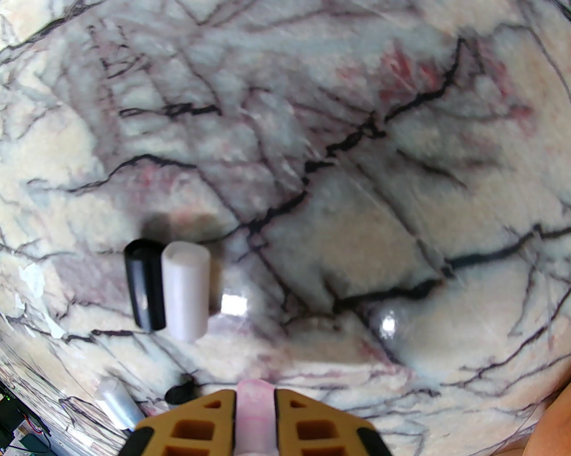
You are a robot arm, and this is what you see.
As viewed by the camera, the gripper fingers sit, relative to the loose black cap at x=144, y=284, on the right.
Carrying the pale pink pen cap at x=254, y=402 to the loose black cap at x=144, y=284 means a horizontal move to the left in the frame.
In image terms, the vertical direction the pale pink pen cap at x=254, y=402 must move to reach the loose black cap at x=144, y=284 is up.
